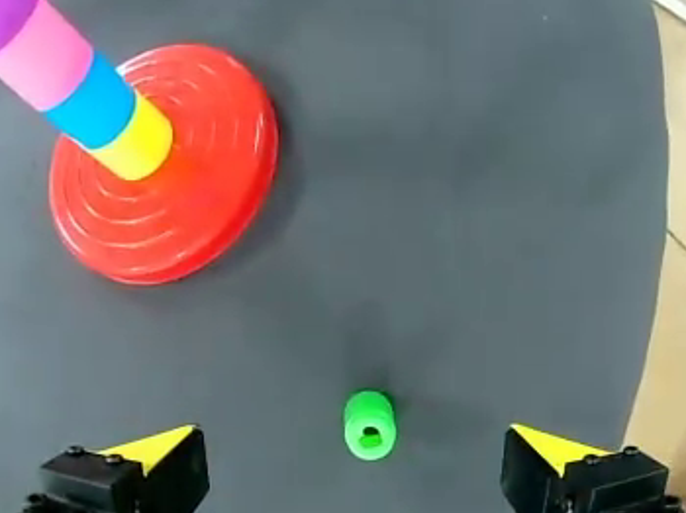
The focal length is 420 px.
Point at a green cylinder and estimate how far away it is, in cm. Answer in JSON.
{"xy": [369, 425], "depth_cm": 19.0}
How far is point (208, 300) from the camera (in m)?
0.246
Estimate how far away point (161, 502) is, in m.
0.079
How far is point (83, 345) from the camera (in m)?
0.242
